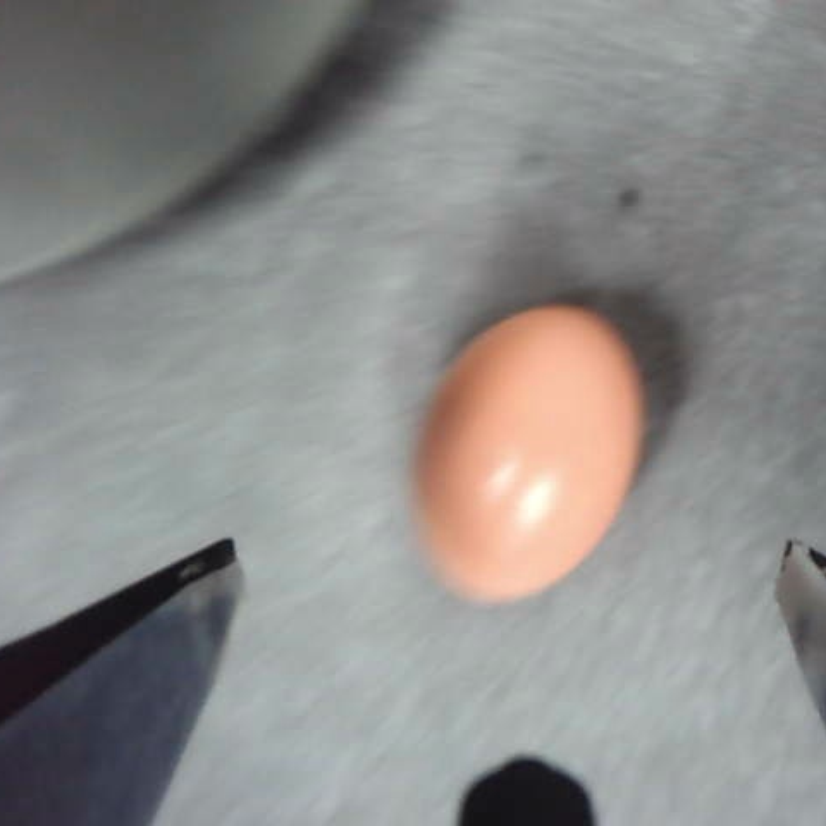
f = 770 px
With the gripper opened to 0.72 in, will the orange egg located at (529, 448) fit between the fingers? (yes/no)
no
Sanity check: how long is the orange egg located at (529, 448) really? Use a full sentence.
In the real world, the longest dimension of the orange egg located at (529, 448) is about 2.4 in.
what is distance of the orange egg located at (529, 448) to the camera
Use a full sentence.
Relative to the camera, the orange egg located at (529, 448) sits at a depth of 5.6 in.
